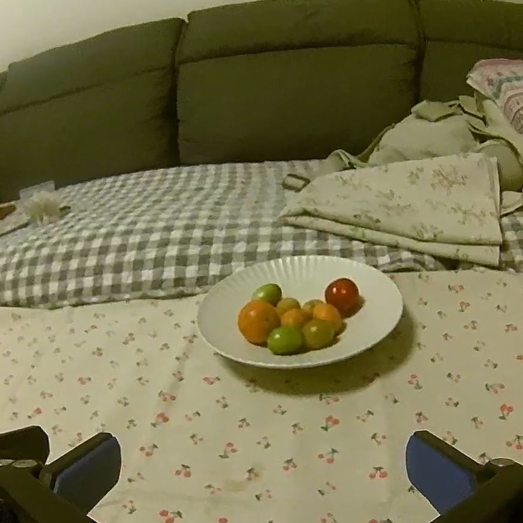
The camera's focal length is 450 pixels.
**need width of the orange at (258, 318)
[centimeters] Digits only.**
3.6

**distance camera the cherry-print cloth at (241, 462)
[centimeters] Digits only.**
34.8

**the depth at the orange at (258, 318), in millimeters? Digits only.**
438

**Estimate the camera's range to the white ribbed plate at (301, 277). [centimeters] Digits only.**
53.2

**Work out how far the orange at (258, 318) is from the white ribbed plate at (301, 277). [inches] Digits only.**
4.6

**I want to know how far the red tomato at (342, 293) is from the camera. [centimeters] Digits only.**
46.3

